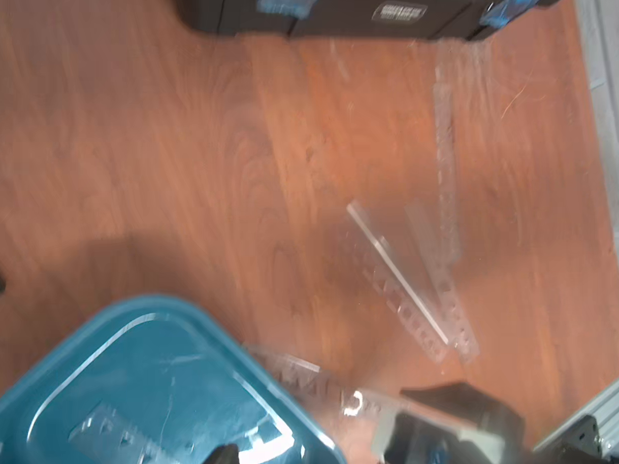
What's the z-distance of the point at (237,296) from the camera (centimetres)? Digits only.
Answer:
32.4
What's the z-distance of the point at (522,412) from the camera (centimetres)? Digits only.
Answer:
43.7
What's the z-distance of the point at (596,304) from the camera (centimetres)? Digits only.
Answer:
51.9
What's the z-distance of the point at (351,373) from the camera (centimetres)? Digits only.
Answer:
35.3
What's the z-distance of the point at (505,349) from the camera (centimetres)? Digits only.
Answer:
43.6
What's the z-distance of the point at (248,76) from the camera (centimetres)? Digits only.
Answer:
35.1
